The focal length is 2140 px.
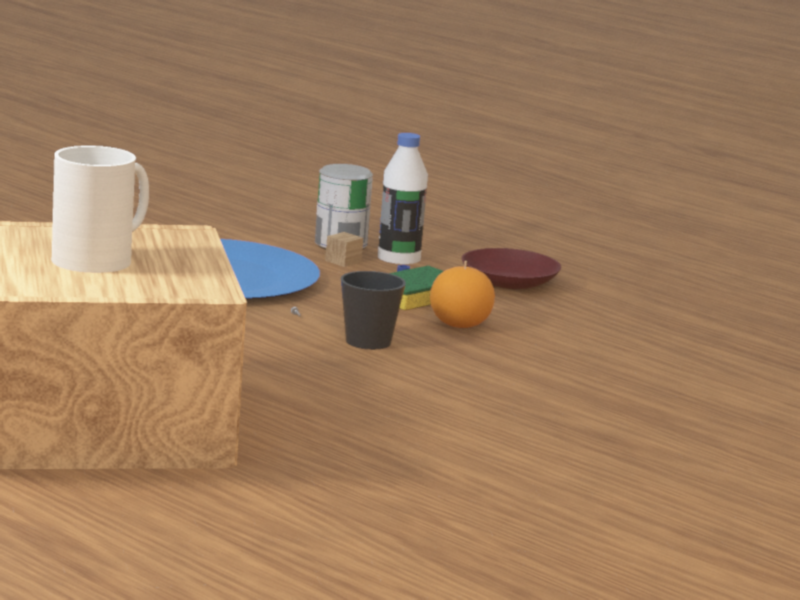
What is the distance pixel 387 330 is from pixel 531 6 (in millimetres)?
2592

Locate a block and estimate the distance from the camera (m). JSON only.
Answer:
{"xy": [344, 249], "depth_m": 2.898}

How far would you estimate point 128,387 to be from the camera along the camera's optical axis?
7.033 ft

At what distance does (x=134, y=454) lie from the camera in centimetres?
216.7

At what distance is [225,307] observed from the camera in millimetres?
2138

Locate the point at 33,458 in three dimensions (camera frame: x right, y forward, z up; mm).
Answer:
(-368, 2147, -159)

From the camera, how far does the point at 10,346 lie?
210.6 cm

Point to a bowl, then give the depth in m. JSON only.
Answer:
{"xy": [512, 267], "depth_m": 2.936}

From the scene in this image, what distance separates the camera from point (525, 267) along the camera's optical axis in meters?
2.934

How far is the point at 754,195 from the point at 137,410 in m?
1.582

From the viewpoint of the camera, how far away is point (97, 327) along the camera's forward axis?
211.8 centimetres

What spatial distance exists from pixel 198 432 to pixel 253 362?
340 millimetres

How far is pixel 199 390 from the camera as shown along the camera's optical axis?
2.160m

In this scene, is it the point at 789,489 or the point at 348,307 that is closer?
the point at 789,489

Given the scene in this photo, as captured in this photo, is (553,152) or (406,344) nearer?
(406,344)

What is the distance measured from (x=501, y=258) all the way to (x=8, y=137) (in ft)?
3.086

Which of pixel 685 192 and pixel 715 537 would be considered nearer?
pixel 715 537

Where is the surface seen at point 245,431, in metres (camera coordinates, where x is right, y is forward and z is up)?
(-0.166, 2.294, -0.141)

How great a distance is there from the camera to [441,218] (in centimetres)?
318.1
